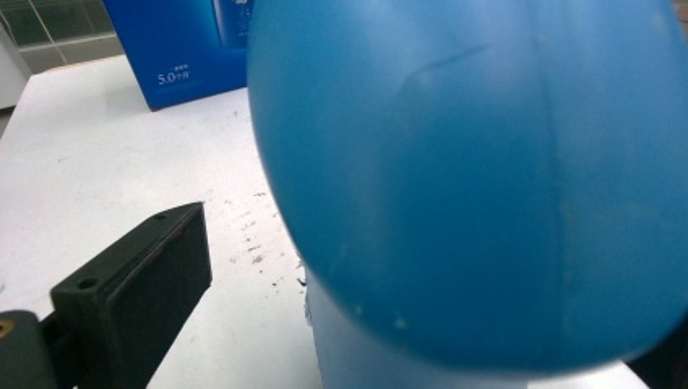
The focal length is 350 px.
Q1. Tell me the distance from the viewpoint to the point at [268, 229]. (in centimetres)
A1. Roughly 23.9 cm from the viewpoint.

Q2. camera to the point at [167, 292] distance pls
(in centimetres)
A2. It's roughly 7.5 cm from the lens.

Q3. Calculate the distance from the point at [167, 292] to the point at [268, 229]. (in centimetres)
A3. My estimate is 16.4 cm.

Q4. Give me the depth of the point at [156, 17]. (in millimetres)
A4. 337 mm, roughly.

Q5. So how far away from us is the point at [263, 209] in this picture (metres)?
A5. 0.254 m from the camera.

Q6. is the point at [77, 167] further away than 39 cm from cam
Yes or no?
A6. No.

